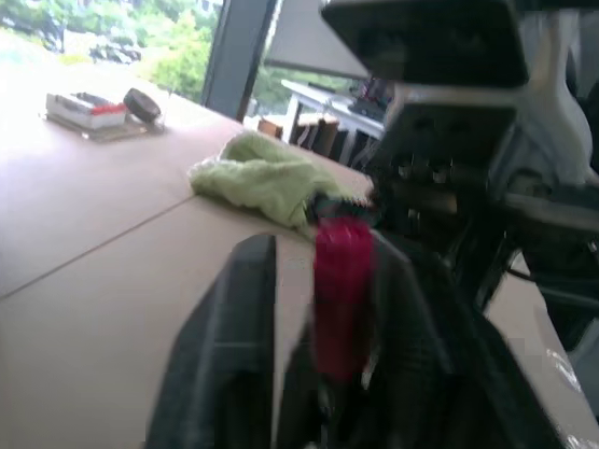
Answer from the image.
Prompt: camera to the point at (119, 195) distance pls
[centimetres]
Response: Somewhere near 37.8 centimetres.

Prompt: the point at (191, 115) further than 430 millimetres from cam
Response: Yes.

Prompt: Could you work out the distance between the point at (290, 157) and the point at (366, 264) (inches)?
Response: Close to 15.6 inches.

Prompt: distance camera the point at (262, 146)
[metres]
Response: It's about 0.466 metres away.

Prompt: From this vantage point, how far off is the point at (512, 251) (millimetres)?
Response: The camera is 123 millimetres from the point at (512, 251).

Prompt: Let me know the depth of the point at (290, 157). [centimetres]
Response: 47.1 centimetres, roughly.

